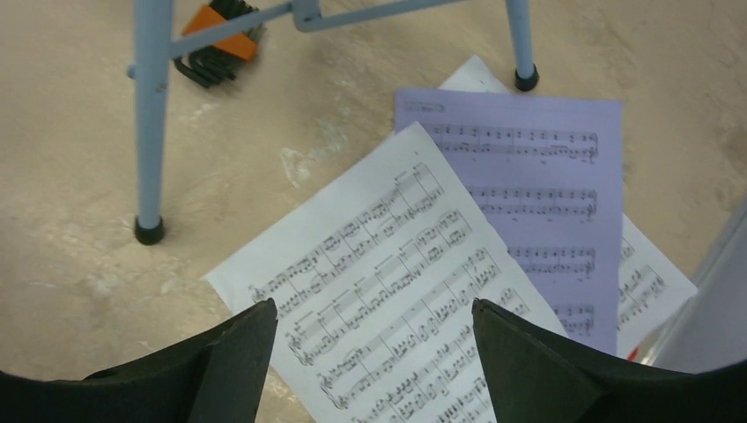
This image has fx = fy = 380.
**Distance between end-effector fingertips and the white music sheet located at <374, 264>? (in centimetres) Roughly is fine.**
~17 centimetres

